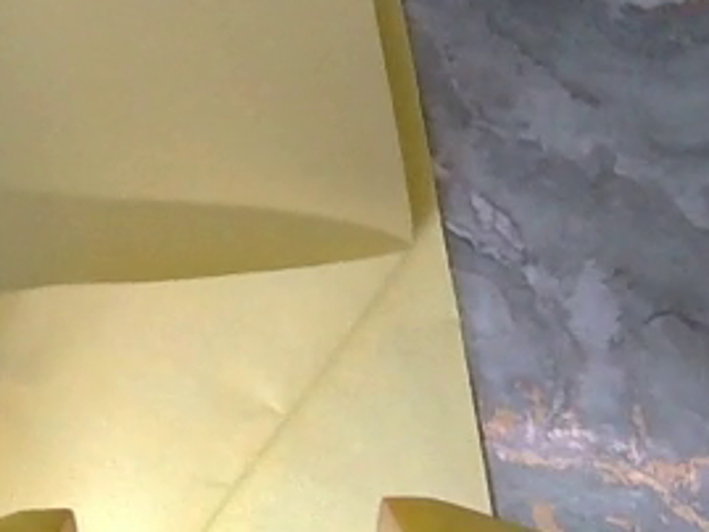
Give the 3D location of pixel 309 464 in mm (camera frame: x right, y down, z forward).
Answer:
(-7, 27, 146)

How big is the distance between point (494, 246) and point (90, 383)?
7.6 centimetres

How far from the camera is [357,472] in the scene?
0.14 meters

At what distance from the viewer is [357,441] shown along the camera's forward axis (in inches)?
5.50

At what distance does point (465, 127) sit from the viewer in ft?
0.38

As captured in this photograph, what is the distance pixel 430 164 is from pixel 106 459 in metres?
0.08

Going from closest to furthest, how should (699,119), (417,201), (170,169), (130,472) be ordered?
1. (699,119)
2. (417,201)
3. (170,169)
4. (130,472)

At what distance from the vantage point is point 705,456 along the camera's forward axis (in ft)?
0.37

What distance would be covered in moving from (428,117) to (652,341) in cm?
3.3

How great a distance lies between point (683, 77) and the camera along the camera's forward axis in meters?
0.10

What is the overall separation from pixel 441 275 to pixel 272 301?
26mm

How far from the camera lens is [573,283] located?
11.5 cm

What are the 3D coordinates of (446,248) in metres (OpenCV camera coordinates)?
(0.010, -0.002, 0.122)

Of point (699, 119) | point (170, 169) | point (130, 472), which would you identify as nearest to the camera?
point (699, 119)

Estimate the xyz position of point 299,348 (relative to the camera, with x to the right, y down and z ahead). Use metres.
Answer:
(-0.008, 0.011, 0.139)

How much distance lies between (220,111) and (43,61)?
0.116 feet

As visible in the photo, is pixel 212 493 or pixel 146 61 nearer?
pixel 146 61

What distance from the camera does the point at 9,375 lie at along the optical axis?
0.17 meters

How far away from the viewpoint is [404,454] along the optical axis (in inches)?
5.36

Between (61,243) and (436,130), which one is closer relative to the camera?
(436,130)

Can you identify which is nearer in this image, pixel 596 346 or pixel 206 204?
pixel 596 346

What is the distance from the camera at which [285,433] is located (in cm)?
14.7

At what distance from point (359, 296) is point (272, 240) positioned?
14 mm
